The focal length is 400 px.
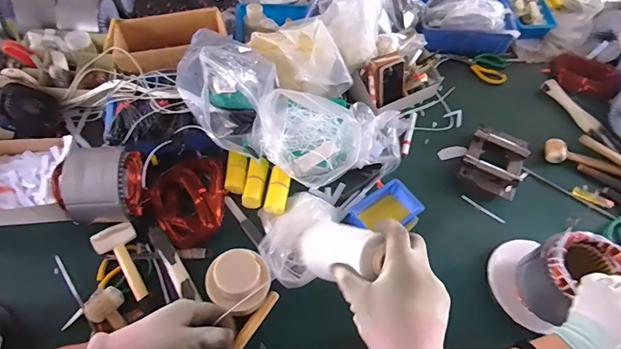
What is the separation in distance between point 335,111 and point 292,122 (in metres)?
0.104

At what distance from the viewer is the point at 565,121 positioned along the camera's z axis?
44.64 inches

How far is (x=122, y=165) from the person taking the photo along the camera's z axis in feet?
2.602

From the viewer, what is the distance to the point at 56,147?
0.901 meters

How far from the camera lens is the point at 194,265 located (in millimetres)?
843

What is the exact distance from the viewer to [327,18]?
1.021m

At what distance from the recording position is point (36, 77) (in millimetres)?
1002

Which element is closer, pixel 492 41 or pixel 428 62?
pixel 428 62

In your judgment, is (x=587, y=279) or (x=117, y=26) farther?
(x=117, y=26)

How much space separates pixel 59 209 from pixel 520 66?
1318 mm

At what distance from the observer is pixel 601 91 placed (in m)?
1.231

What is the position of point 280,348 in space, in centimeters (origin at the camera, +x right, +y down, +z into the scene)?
(-5.7, 33.7, 76.7)

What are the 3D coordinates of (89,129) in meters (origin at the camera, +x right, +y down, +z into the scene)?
(-0.578, -0.117, 1.039)

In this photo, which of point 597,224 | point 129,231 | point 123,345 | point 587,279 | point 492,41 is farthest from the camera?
point 492,41

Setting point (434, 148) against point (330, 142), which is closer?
point (330, 142)

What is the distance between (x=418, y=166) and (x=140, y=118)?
0.672 metres

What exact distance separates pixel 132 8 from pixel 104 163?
653 millimetres

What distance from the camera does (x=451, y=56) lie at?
1.238m

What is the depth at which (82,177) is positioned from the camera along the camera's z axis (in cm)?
77.7

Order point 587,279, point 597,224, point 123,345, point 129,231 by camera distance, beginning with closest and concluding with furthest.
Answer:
point 123,345, point 587,279, point 129,231, point 597,224

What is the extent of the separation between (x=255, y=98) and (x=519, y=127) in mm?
762

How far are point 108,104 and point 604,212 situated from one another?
123.2 cm

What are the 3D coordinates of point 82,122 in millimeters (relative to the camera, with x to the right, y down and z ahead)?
(-588, -135, 1024)
